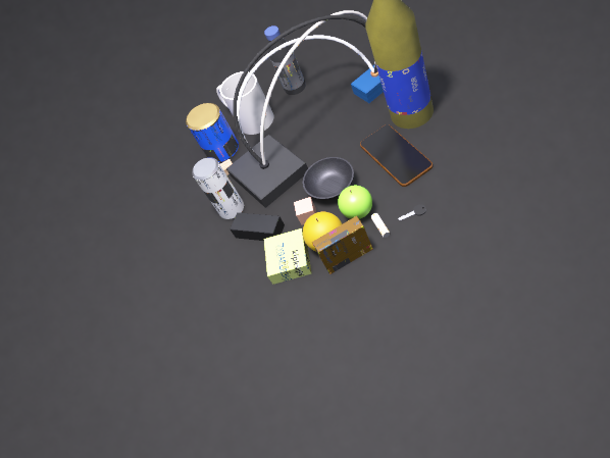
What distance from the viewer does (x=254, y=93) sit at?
134.4cm

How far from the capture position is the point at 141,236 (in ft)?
4.41

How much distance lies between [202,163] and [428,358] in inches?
21.20

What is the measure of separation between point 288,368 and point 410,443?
0.775 ft

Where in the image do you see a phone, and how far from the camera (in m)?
(396, 155), 1.254 m

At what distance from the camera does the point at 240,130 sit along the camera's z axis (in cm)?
126.9

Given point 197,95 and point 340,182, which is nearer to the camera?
point 340,182

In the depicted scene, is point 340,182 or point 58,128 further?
point 58,128

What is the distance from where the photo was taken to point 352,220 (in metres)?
1.11

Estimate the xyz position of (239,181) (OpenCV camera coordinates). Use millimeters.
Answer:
(-131, -96, 1315)

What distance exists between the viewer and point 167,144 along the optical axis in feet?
4.86

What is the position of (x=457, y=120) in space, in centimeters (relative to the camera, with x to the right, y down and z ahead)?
(30.0, -21.3, 126.8)

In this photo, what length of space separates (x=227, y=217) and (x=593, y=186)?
0.68 m

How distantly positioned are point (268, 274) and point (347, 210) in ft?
0.59

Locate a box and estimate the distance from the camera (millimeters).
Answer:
[343, 245], 1112 millimeters

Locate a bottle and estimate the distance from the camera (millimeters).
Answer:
(399, 57), 1147 millimeters

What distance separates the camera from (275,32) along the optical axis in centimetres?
133.6

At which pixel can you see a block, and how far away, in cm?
(304,209), 121.3 cm

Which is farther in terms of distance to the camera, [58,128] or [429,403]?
[58,128]

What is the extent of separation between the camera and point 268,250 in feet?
3.90

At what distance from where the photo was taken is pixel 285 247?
118.0cm
